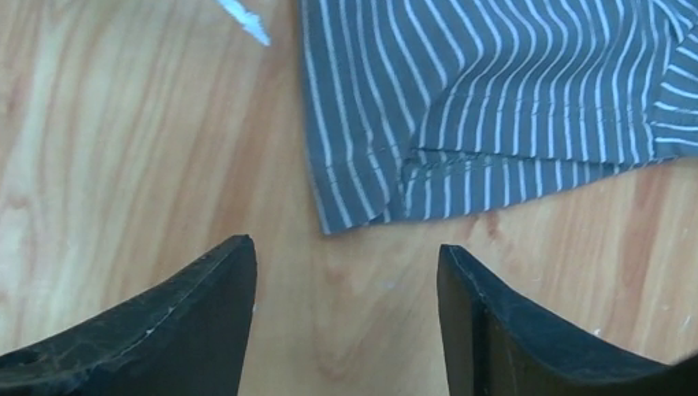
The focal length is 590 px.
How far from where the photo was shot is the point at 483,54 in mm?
171

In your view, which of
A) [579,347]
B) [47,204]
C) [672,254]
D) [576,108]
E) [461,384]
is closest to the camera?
[579,347]

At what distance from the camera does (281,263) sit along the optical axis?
0.169m

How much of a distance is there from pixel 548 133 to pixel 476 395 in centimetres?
11.8

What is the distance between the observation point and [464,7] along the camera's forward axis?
0.560ft

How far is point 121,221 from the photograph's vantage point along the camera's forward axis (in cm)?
15.5

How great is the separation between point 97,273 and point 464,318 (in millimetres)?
101

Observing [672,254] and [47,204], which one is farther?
[672,254]

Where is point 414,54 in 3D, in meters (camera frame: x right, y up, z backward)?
(0.019, 0.041, -0.166)

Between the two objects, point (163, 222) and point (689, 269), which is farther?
point (689, 269)

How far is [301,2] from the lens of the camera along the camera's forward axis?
0.528 ft

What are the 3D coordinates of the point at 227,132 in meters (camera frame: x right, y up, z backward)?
(-0.033, 0.018, -0.161)

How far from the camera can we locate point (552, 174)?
0.622ft

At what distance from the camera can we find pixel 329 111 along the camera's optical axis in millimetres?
163

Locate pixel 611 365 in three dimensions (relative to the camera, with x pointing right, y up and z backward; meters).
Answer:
(0.033, -0.021, -0.072)

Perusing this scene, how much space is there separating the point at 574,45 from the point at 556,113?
22 mm

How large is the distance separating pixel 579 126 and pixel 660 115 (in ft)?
0.112

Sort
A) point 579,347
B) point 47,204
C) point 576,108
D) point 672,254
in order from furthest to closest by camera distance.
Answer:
point 672,254, point 576,108, point 47,204, point 579,347

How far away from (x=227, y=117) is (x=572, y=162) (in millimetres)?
111

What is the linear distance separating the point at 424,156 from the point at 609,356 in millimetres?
109

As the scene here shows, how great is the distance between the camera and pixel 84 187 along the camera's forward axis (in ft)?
0.500

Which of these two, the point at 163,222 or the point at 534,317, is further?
the point at 163,222

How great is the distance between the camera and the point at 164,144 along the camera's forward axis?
6.18 inches
